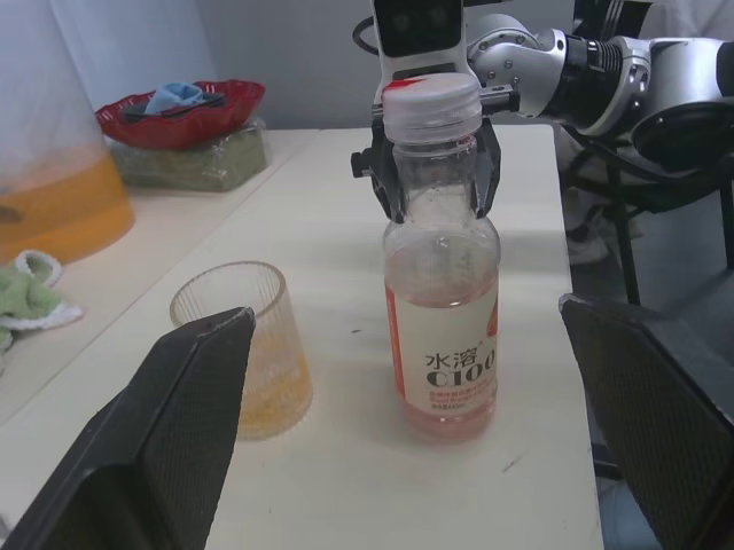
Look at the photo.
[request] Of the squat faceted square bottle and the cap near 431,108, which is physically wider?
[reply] The squat faceted square bottle
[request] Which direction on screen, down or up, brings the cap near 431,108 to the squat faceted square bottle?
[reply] Down
